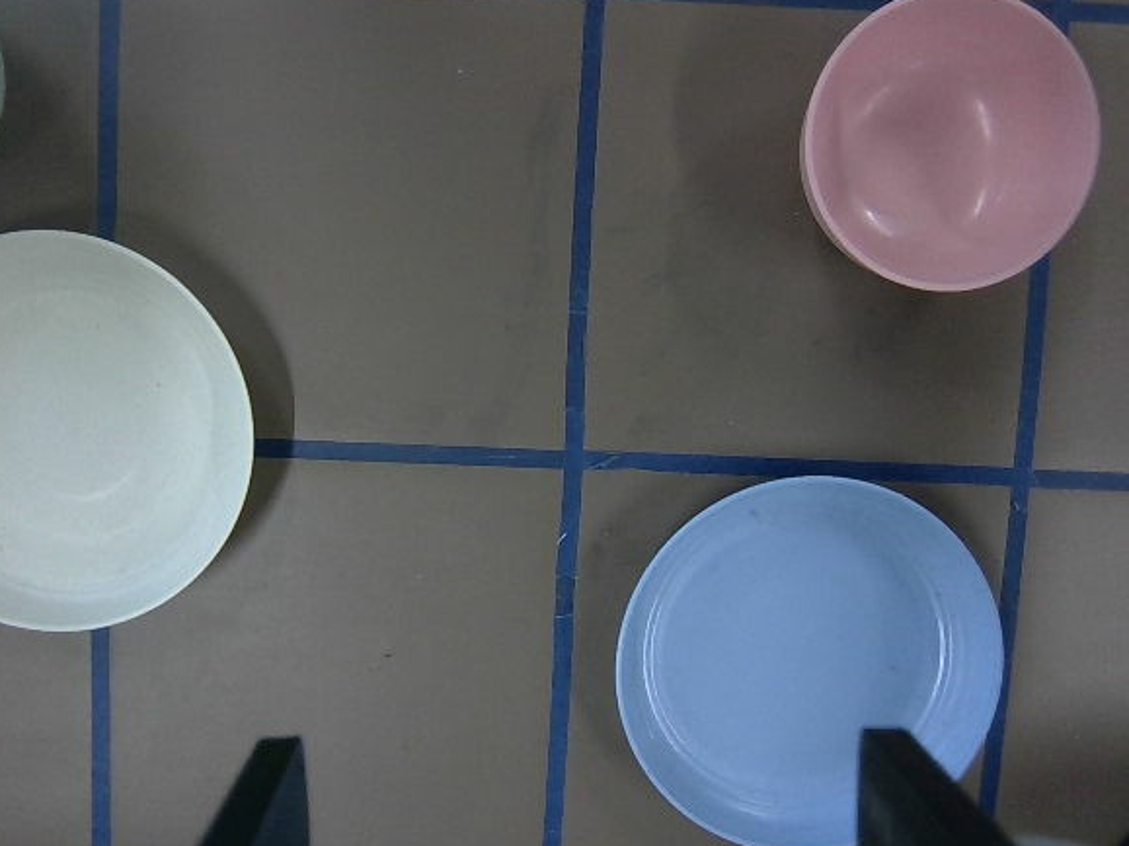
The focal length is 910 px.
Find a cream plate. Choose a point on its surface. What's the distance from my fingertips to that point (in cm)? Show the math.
Where the fingertips would meet: pixel (575, 753), depth ~ 16.0 cm
Cream plate: pixel (63, 429), depth ~ 47.1 cm
Ahead = object depth - fingertip depth = 47.1 - 16.0 = 31.1 cm
Right of the fingertips ~ -24.3 cm
Down from the fingertips ~ -5.6 cm
Total distance = sqrt(ahead**2 + right**2 + down**2) = sqrt(31.1**2 + (-24.3)**2 + (-5.6)**2) = 39.9 cm
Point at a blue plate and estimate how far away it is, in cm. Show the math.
Position in the image: (810, 663)
Edge pixels: (642, 767), (971, 553)
Span in pixels = sqrt((971 - 642)**2 + (767 - 553)**2) = 392 px
Real span ~ 20.2 cm
Depth = focal length * real span / span in pixels = 910 * 20.2 / 392 = 46.9 cm
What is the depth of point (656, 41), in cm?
46.2
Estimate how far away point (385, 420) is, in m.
0.477
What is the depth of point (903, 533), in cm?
47.3
